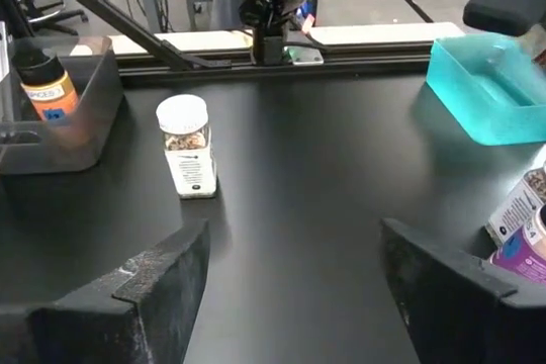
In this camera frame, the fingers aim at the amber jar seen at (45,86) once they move up.
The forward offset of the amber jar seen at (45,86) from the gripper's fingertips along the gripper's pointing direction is 26.8 centimeters.
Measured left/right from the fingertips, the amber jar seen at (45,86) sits 25.4 centimeters to the left.
